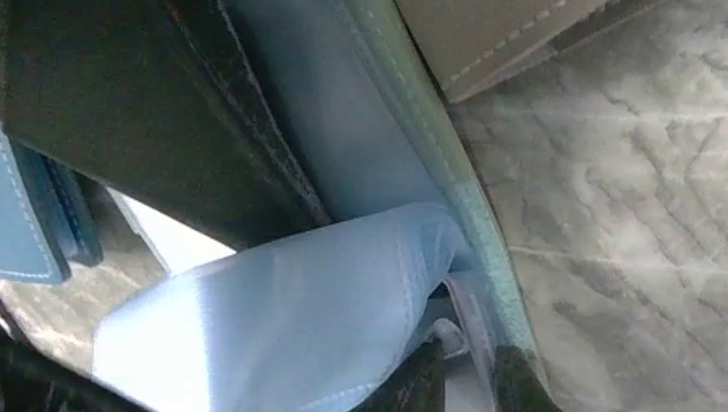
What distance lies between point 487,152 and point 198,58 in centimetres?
5.4

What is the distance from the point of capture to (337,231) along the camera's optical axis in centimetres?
14.2

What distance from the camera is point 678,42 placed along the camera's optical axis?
0.109m

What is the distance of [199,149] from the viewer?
13.9 cm

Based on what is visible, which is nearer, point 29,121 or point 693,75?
point 693,75

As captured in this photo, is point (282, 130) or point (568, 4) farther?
point (282, 130)

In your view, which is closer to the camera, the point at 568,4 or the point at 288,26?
the point at 568,4

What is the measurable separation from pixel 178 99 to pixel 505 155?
0.059 meters

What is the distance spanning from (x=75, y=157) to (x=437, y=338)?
7.8 cm

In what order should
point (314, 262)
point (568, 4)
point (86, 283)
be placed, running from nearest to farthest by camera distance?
1. point (568, 4)
2. point (314, 262)
3. point (86, 283)

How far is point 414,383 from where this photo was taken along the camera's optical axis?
0.113 meters

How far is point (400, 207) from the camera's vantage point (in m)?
0.140

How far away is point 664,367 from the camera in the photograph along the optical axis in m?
0.130

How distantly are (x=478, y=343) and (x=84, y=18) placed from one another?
3.55 inches

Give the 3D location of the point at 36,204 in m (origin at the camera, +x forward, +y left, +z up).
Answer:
(0.193, 0.080, 0.000)

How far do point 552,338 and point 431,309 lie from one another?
2.7 cm

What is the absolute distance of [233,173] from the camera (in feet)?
0.464

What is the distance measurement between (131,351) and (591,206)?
0.338 ft

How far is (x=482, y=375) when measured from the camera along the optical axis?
14.5cm

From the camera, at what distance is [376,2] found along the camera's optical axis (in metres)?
0.122

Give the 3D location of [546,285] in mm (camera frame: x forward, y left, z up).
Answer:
(140, -37, -16)

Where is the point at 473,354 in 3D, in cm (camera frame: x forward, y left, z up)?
(14.3, -2.3, -3.1)

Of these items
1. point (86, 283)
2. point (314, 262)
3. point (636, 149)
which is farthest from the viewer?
point (86, 283)
